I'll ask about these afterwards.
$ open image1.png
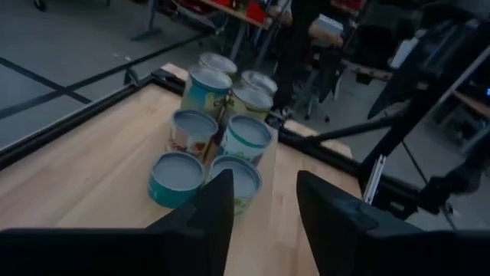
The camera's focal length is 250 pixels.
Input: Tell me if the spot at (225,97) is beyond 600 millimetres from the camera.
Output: nope
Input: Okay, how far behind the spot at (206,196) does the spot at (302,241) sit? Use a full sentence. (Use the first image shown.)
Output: The depth gap between the spot at (206,196) and the farther spot at (302,241) is 427 millimetres.
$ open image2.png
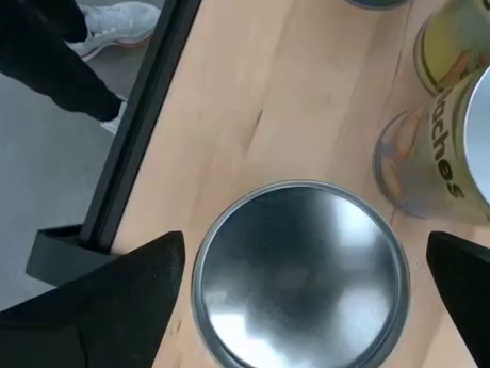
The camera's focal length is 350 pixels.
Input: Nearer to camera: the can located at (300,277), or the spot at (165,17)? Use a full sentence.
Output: Looking at the can located at (300,277) and the spot at (165,17), what sits nearer the lens is the can located at (300,277).
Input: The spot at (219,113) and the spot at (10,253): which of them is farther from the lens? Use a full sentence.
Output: Seen from the camera, of the spot at (219,113) and the spot at (10,253) the further one is the spot at (10,253).
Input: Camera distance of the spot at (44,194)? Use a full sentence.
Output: In this image, the depth of the spot at (44,194) is roughly 1070 millimetres.
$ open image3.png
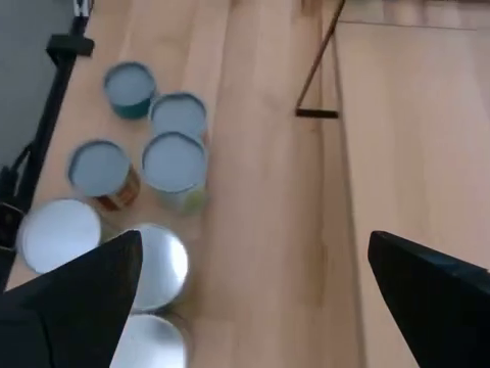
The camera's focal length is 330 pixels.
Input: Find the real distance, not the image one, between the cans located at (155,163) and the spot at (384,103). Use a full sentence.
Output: From the cans located at (155,163) to the spot at (384,103) it is 206 millimetres.
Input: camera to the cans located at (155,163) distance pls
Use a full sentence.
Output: Looking through the camera, the cans located at (155,163) are about 312 millimetres away.
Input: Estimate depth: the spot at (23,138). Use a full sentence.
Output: Judging by eye, the spot at (23,138) is 1264 millimetres from the camera.
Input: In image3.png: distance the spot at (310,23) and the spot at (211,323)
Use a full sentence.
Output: A string stretched from the spot at (310,23) to the spot at (211,323) would measure 427 millimetres.
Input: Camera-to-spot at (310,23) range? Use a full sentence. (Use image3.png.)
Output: The spot at (310,23) appears at a camera distance of 488 millimetres.
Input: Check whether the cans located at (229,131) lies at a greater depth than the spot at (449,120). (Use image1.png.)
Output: nope
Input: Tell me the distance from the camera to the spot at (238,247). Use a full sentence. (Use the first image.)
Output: The distance from the camera to the spot at (238,247) is 273 millimetres.
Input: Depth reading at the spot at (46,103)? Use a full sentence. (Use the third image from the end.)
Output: In camera coordinates, the spot at (46,103) has a depth of 1699 millimetres.
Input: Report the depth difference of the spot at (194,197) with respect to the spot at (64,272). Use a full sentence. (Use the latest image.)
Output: Subtracting the depth of the spot at (64,272) from that of the spot at (194,197) gives 263 millimetres.
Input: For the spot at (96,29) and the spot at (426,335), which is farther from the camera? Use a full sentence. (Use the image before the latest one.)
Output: Of the spot at (96,29) and the spot at (426,335), the camera is farther from the spot at (96,29).
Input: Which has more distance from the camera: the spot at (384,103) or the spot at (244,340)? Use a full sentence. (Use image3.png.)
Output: Comparing how far the spot at (244,340) and the spot at (384,103) are from the camera, the farther is the spot at (244,340).
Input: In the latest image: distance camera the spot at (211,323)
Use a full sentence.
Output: Judging by eye, the spot at (211,323) is 340 millimetres from the camera.
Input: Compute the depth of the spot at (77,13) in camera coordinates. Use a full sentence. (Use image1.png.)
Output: Along the camera's viewing axis, the spot at (77,13) is 2963 millimetres out.
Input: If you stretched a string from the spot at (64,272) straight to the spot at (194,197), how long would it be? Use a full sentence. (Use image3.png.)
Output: From the spot at (64,272) to the spot at (194,197) it is 263 millimetres.
